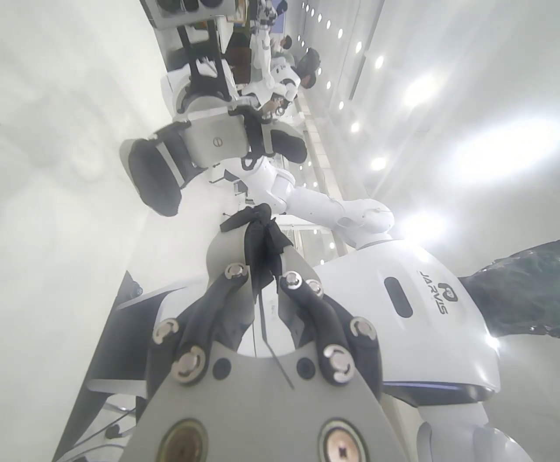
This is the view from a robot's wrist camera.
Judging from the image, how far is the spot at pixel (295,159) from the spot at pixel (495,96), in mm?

Close to 4121 mm.

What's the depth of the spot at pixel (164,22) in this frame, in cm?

Looks like 14.0 cm.

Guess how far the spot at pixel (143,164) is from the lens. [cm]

The depth is 13.3 cm.

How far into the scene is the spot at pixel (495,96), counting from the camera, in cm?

About 253.5 cm from the camera.

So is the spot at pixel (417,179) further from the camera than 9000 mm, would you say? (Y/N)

N.

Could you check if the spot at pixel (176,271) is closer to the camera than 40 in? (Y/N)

N.

